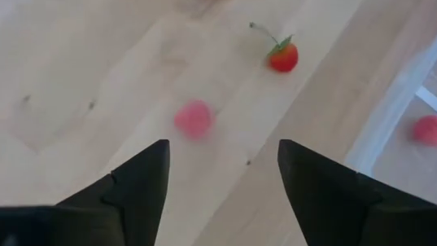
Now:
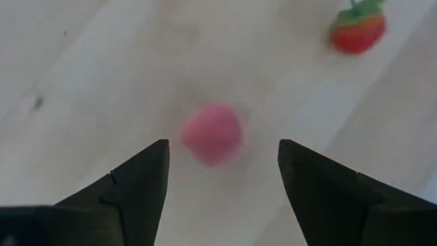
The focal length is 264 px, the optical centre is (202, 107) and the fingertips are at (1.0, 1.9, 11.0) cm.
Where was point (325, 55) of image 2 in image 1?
[264, 74]
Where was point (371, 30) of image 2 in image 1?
[287, 57]
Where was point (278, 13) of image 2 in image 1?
[232, 50]
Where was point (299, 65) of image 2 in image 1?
[248, 80]
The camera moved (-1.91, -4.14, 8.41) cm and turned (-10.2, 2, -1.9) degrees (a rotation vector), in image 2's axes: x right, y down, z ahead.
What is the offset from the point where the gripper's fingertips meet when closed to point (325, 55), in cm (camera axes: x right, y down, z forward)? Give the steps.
Same point in image 1: (264, 74)
Lens distortion: small
With the camera's turn undone = (264, 74) rotated by (10.2, -2, 1.9) degrees = (258, 27)
Shift in x = 258 - 325 = -67 px
Pixels from centre = 258 - 202 = 56 px
Depth = (focal length × move right - pixels from centre × move ahead) / shift = (264 × (-1.91) - 56 × 8.41) / (-67) = (-504.24 - 470.96) / (-67) = -975.2 / (-67) = 14.6 cm
Right of the camera = (x - centre x) × depth / focal length = (325 - 202) × 14.6 / 264 = 6.8 cm
Down from the camera = (y - centre y) × depth / focal length = (55 - 107) × 14.6 / 264 = -2.9 cm
Offset = (right, down, depth) - fingertips = (6.8, -2.9, 14.6) - (1.0, 1.9, 11.0) = (5.8, -4.8, 3.6) cm
Between the fingers? no
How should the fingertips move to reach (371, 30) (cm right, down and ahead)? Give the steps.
Same point in image 1: (287, 57)
Lens distortion: small
With the camera's turn undone = (287, 57) rotated by (10.2, -2, 1.9) degrees = (283, 10)
Shift in x = 283 - 371 = -88 px
Pixels from centre = 283 - 202 = 81 px
Depth = (focal length × move right - pixels from centre × move ahead) / shift = (264 × (-1.91) - 81 × 8.41) / (-88) = (-504.24 - 681.21) / (-88) = -1185.45 / (-88) = 13.5 cm
Right of the camera = (x - centre x) × depth / focal length = (371 - 202) × 13.5 / 264 = 8.6 cm
Down from the camera = (y - centre y) × depth / focal length = (30 - 107) × 13.5 / 264 = -3.9 cm
Offset = (right, down, depth) - fingertips = (8.6, -3.9, 13.5) - (1.0, 1.9, 11.0) = (7.6, -5.8, 2.5) cm
Between the fingers? no
